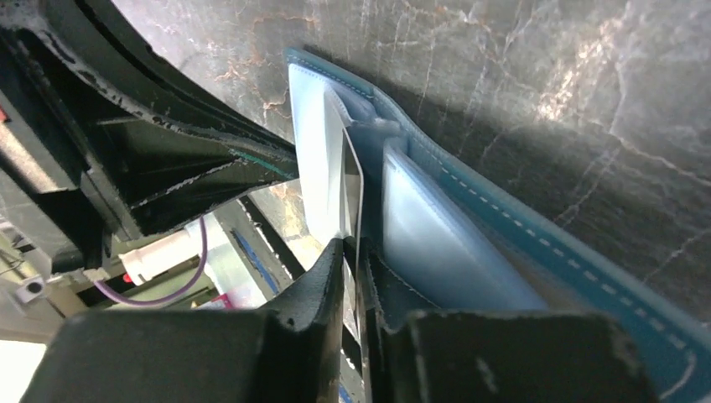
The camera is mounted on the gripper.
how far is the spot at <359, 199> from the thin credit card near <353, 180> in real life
0.7 centimetres
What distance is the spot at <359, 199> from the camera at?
11.8 centimetres
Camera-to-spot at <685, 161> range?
6.2 centimetres
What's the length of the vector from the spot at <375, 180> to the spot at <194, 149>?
7.9 centimetres
